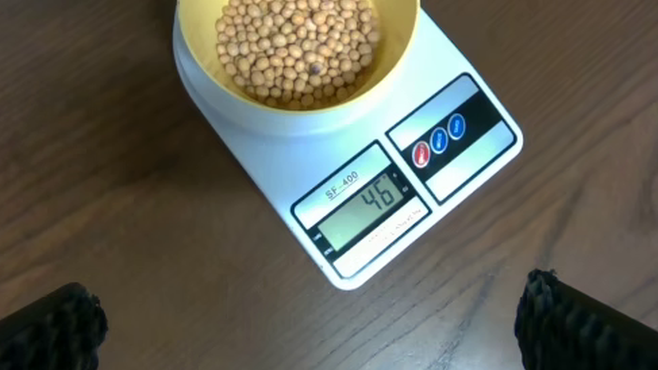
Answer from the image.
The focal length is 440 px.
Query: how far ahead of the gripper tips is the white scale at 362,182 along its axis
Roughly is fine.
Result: 0.16 m or so.
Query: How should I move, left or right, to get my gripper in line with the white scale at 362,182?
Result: Looks like right.
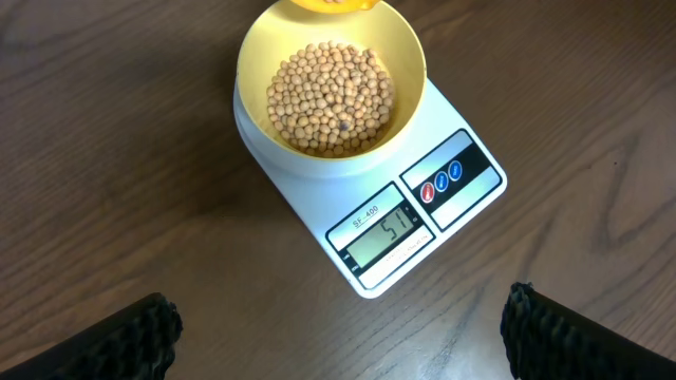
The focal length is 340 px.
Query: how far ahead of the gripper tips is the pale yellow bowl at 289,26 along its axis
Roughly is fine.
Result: 0.19 m or so.
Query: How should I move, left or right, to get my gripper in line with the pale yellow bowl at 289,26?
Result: Looks like left.
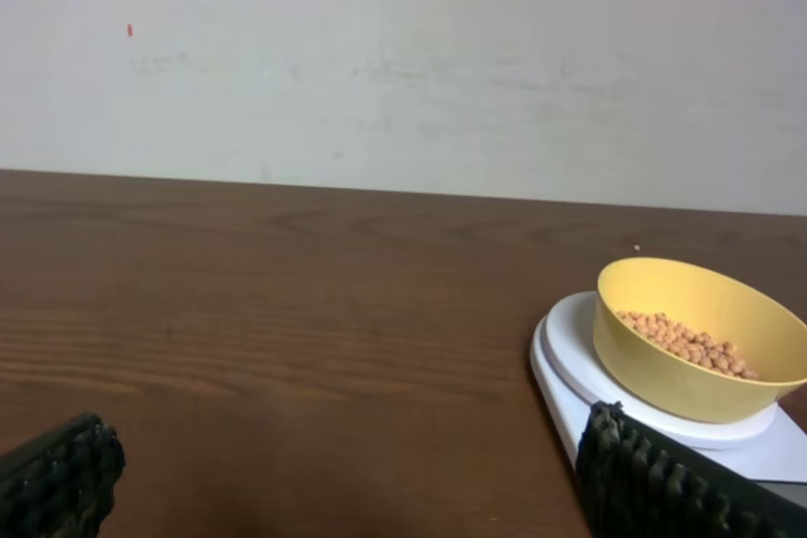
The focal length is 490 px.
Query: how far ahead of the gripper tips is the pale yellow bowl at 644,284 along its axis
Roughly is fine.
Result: 0.23 m or so.
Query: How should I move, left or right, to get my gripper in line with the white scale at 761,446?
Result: Looks like right.
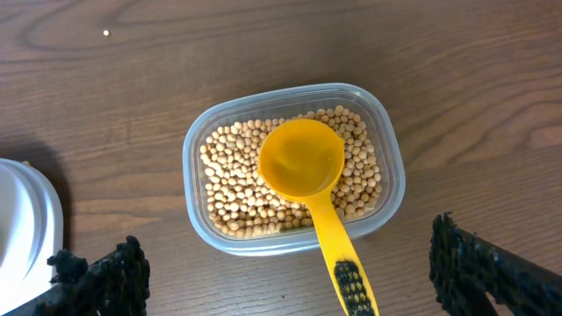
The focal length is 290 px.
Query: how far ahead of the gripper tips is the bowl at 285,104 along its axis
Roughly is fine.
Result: 0.15 m or so.
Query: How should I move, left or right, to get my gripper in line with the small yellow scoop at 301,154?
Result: Looks like right.
